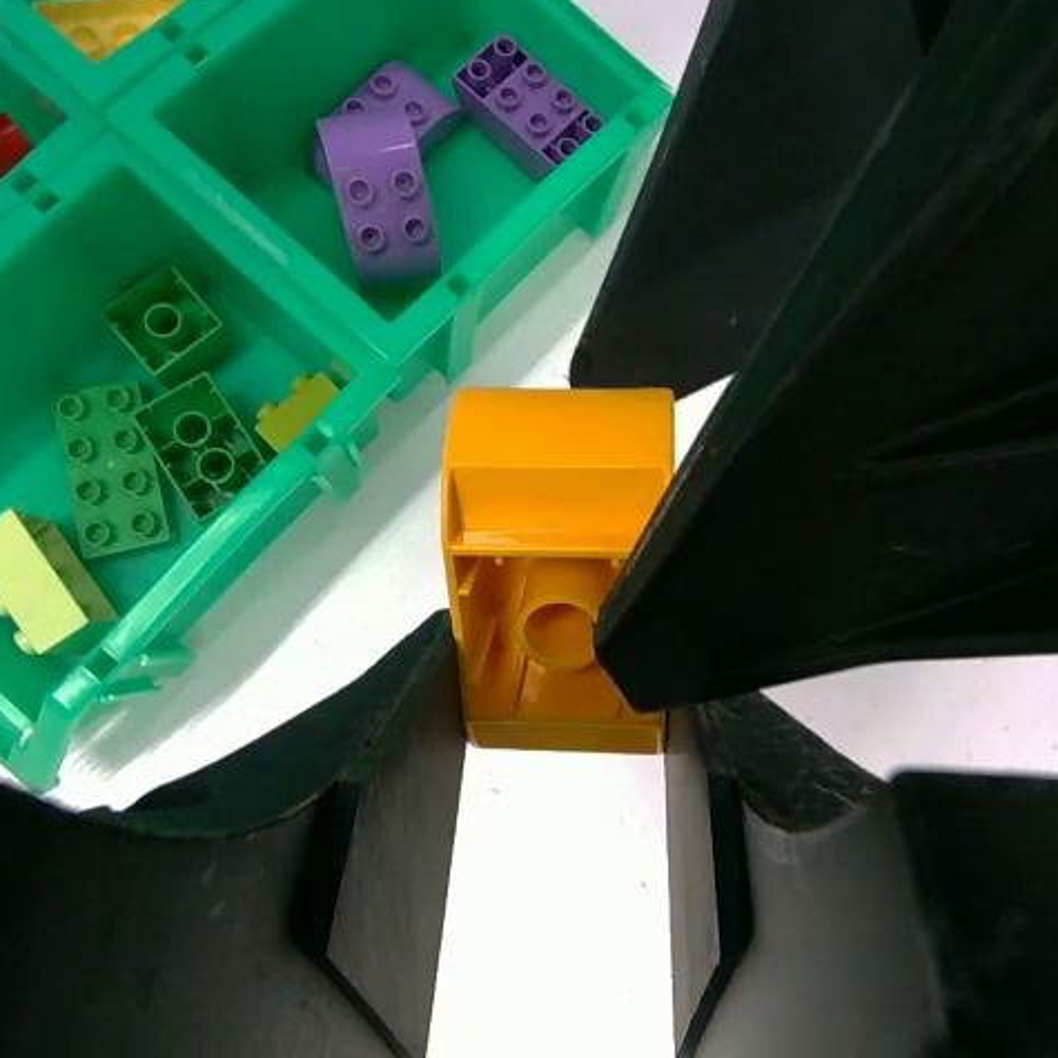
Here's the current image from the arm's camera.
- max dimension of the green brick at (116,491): 62 millimeters
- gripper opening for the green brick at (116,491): 29 millimeters
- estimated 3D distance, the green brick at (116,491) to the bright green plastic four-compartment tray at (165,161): 120 millimeters
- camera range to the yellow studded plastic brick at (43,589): 290 millimeters
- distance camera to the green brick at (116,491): 319 millimeters
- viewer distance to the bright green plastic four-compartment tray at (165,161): 265 millimeters
